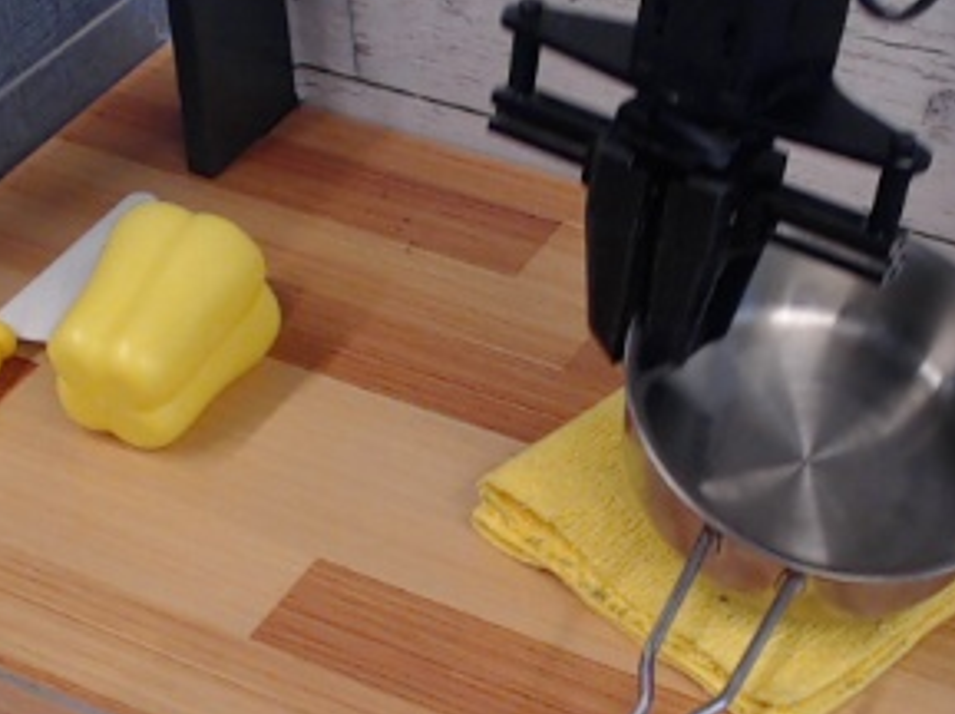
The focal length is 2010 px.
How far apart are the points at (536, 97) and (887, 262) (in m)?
0.091
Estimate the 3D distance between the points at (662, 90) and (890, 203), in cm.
5.3
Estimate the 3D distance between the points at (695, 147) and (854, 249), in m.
0.046
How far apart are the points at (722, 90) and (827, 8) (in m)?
0.036
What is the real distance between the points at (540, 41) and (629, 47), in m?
0.020
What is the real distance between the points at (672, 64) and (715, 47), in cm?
1.1
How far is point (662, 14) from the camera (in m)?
0.415
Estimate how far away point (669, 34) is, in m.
0.416
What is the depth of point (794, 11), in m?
0.416
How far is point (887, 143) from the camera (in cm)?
40.7
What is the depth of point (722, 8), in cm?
40.6
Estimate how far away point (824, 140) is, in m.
0.410
